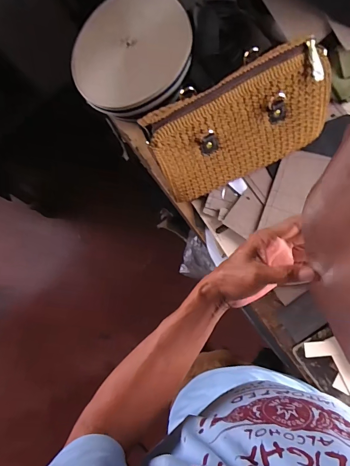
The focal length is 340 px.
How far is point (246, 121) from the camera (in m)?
0.492
